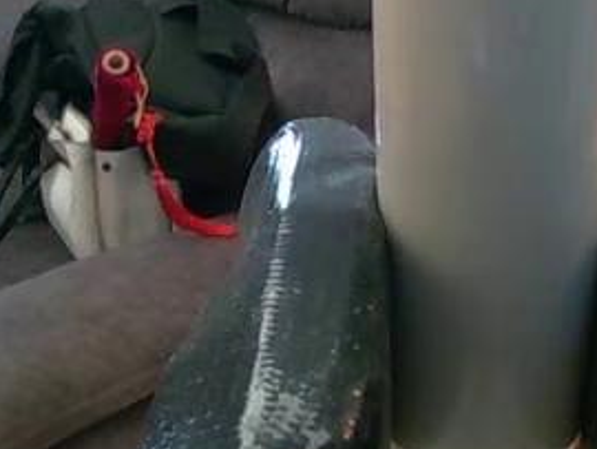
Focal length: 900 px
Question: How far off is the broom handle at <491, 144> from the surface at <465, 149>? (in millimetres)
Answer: ~2 millimetres

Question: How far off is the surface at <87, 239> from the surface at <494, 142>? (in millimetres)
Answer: ~962 millimetres

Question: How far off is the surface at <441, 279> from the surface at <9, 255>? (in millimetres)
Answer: ~1045 millimetres

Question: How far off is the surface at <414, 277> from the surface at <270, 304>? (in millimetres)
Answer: ~17 millimetres

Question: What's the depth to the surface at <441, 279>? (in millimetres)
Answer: ~76 millimetres

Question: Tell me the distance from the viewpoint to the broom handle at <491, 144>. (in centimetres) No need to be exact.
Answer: ~7 centimetres

